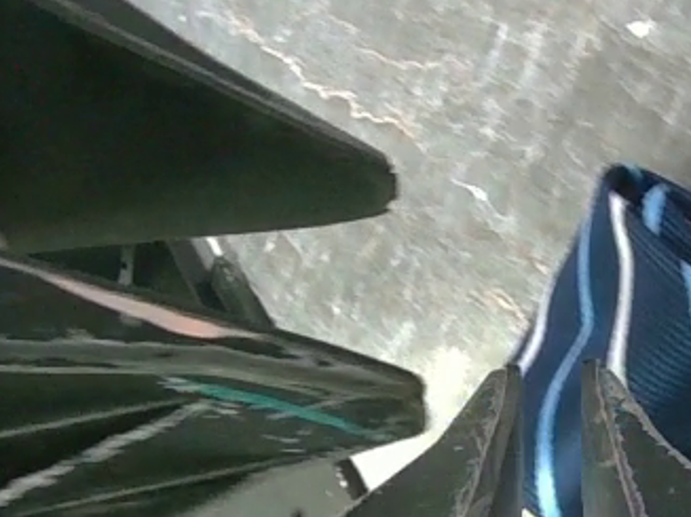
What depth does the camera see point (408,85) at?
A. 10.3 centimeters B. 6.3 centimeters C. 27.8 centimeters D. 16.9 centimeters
C

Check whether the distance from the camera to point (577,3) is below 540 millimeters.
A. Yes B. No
A

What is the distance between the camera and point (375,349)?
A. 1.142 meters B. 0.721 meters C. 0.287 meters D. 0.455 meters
C

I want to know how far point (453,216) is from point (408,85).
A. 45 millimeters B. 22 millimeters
A

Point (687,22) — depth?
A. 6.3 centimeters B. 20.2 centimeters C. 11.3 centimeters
B

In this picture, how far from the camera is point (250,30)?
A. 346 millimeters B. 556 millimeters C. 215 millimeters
A

